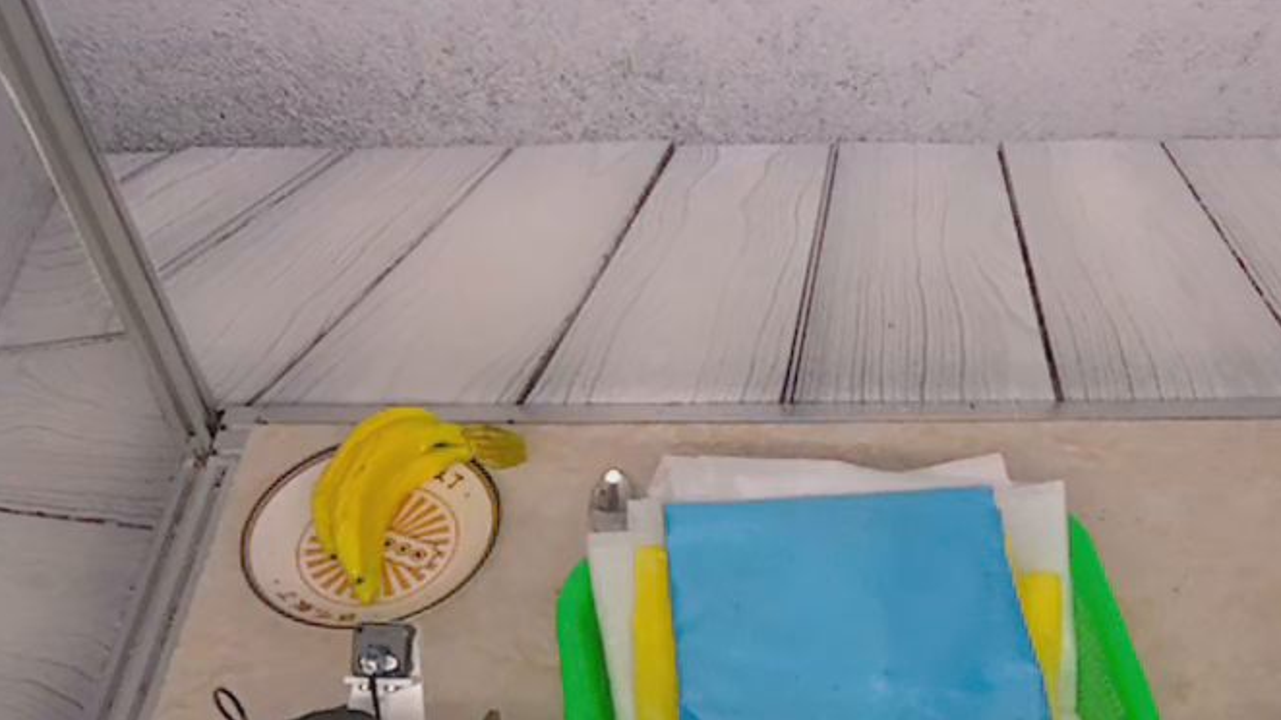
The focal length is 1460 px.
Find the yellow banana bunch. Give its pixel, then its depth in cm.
(380, 455), 112.4 cm
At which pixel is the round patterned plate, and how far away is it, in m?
(442, 539), 1.146 m
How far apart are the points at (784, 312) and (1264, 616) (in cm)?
44.7
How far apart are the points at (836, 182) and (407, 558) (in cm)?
44.0
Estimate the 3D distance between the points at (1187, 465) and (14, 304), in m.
0.89
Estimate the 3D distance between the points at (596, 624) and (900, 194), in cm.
40.3
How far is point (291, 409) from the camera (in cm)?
127.5
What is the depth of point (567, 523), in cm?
116.0
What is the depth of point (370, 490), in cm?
111.0
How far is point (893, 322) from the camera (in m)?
1.20
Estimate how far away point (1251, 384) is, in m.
1.26
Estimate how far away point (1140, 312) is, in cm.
120.3
